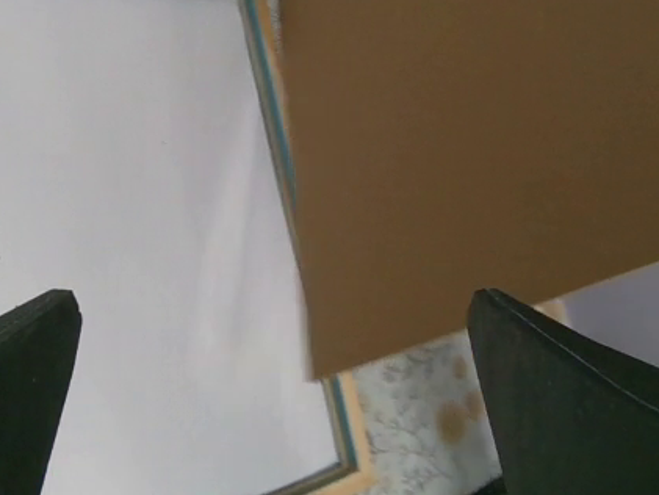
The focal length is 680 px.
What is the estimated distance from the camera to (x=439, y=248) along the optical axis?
43.5 cm

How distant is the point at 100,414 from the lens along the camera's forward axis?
1.423ft

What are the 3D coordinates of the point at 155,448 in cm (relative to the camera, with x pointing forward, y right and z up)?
(45.3, -11.8, -13.5)

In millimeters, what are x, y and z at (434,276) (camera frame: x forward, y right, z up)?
(435, 66, -18)

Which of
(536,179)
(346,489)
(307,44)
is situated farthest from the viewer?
(307,44)

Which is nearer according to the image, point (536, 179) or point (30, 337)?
point (30, 337)

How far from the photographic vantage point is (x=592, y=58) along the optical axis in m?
0.38

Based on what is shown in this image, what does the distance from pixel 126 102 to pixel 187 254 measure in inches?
4.81

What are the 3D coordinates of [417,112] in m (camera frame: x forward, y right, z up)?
(0.471, 0.060, 0.095)

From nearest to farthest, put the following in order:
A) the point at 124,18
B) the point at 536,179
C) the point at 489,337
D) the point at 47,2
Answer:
the point at 489,337 < the point at 536,179 < the point at 47,2 < the point at 124,18

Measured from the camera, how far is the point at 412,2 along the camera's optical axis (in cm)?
49.2

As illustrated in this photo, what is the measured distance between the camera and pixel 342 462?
547 millimetres

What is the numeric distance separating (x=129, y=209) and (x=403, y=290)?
0.20 metres

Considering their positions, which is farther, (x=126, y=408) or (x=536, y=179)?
(x=126, y=408)

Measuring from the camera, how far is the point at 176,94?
519 mm

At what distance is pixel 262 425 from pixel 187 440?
0.207 ft

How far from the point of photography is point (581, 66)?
0.38 meters

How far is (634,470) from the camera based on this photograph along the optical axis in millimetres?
84

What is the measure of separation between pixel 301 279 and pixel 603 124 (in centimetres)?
26.9

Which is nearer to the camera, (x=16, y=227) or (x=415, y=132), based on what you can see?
(x=16, y=227)

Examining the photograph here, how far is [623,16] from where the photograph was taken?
369 mm

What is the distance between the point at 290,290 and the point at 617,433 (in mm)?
469

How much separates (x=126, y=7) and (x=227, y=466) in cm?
35.3
